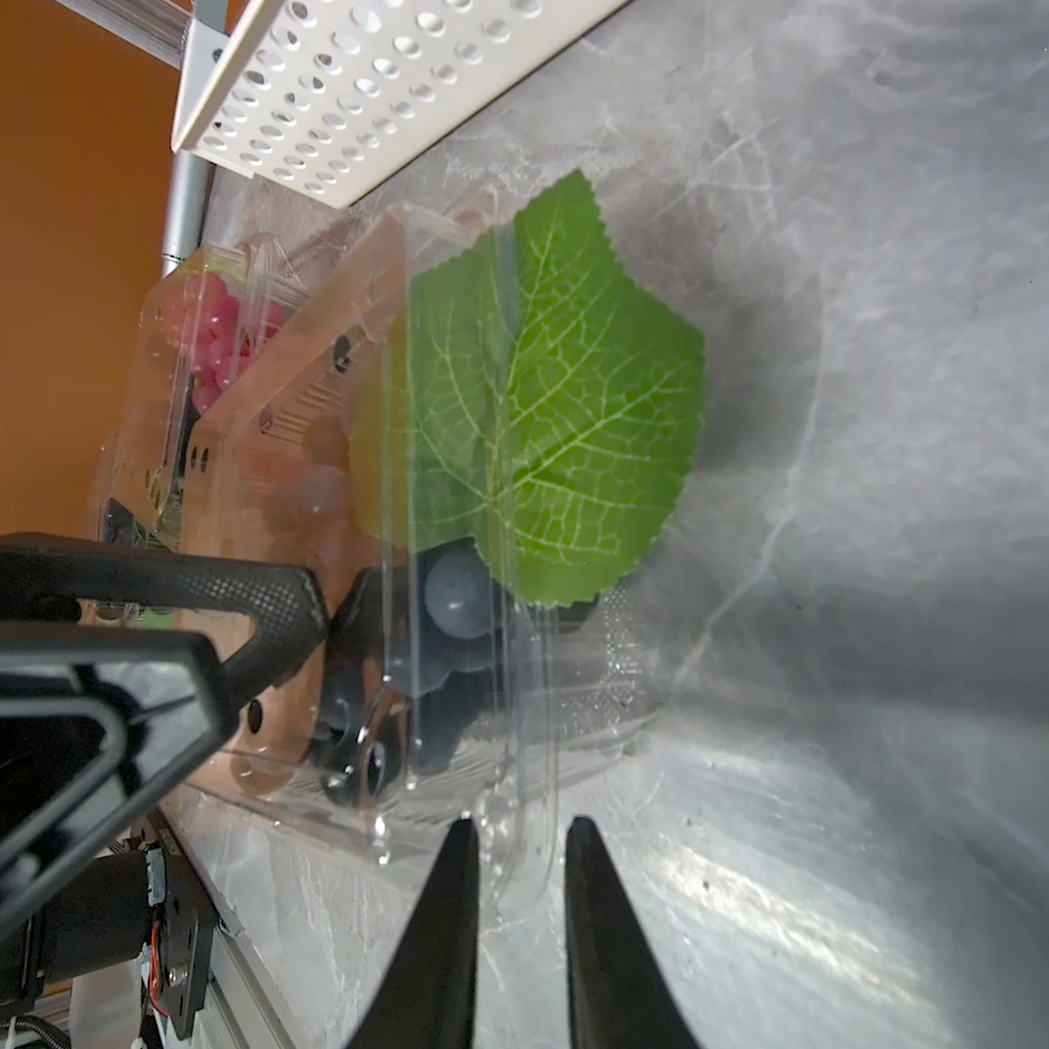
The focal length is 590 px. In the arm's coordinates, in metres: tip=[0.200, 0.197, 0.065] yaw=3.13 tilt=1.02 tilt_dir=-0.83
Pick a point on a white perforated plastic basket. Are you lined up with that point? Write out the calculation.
White perforated plastic basket: at (343, 78)
Where the gripper would land if lowered straight down: (719, 795)
Error right in the image ~ -0.110 m
Error up in the image ~ 0.226 m
Image right, in the arm's axes = (cos(yaw), sin(yaw)) = (cos(3.13), sin(3.13)) = (-1.000, 0.012)
Image up, in the arm's axes = (-sin(yaw), cos(yaw)) = (-0.012, -1.000)
Move = error right * image right + error up * image up = -0.110 * (-1.000, 0.012) + 0.226 * (-0.012, -1.000) = (0.107, -0.227) m
Target = tip + move = (0.200, 0.197) + (0.107, -0.227) = (0.307, -0.030) m
Length of the move = sqrt(0.107**2 + (-0.227)**2) = 0.251 m
Lined up (within 0.02 m)? 0.251 >= 0.02, so no
